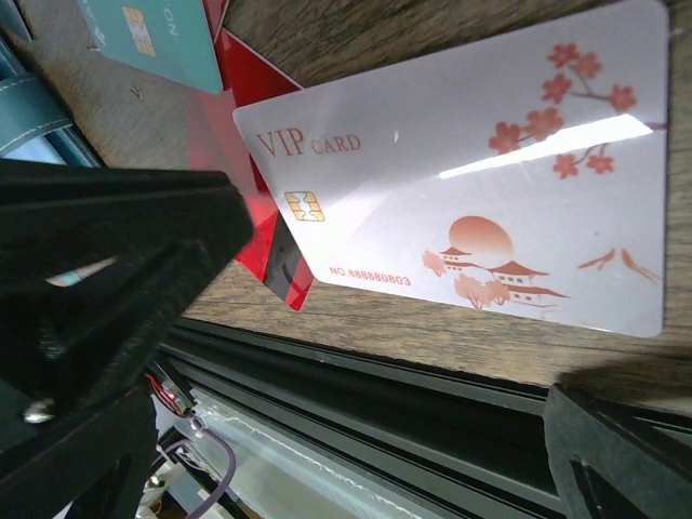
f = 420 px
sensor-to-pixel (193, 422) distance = 49.5 cm
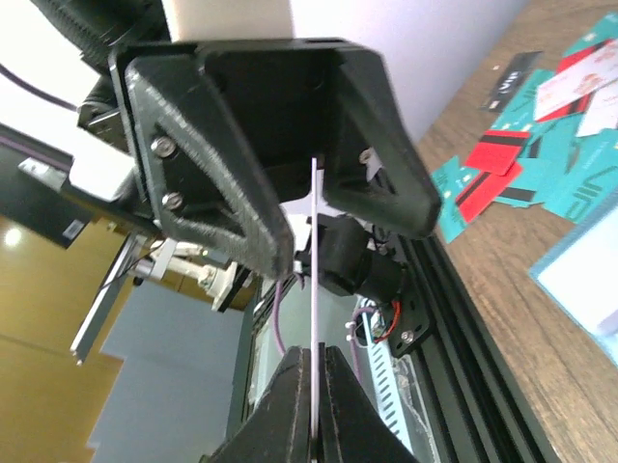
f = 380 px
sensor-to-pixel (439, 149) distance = 57.8 cm
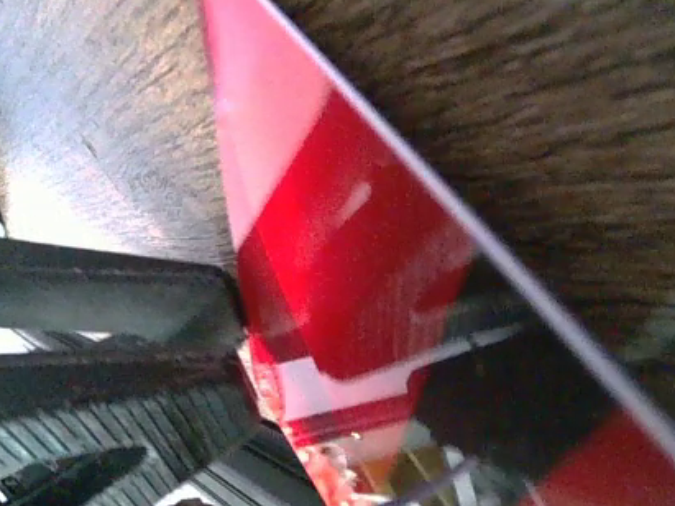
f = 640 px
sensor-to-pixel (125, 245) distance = 12.8 cm
